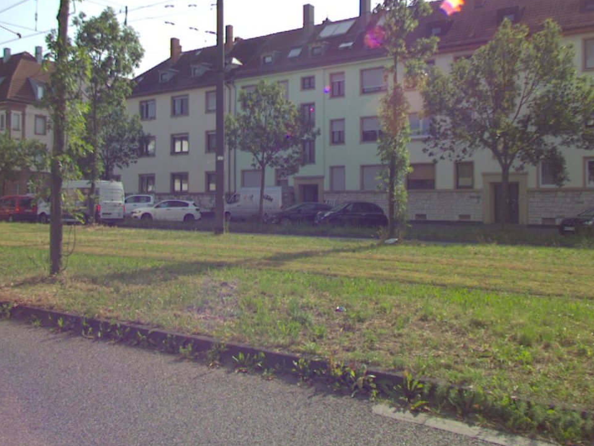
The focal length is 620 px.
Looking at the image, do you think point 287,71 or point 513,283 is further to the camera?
point 287,71

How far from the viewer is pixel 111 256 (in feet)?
45.5

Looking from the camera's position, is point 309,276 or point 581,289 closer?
point 581,289

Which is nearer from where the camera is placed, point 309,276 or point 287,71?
point 309,276

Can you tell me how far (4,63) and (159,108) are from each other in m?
32.5

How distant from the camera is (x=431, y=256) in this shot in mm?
14629

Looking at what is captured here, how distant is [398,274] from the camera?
411 inches

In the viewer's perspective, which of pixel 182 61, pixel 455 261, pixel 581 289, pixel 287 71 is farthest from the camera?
pixel 182 61

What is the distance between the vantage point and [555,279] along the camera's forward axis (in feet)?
33.0

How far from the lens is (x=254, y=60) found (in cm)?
4867

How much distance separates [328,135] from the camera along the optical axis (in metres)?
42.6

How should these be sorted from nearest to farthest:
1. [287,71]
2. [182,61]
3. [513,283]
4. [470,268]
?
[513,283]
[470,268]
[287,71]
[182,61]

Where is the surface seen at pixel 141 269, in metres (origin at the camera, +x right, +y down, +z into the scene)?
(-2.77, 0.79, 10.81)

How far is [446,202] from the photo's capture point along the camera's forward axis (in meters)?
38.4

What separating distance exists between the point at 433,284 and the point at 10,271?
279 inches

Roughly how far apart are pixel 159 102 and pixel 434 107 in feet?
101

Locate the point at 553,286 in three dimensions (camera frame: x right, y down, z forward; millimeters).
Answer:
(3575, 851, 9192)

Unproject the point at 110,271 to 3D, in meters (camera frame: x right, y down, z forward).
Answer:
(-3.18, 0.81, 10.36)

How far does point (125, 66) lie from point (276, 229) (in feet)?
35.6

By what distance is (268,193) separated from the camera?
1641 inches

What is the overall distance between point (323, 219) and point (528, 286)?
2113cm

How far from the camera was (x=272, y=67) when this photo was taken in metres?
45.6

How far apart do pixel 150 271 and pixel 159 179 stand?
41.7 meters
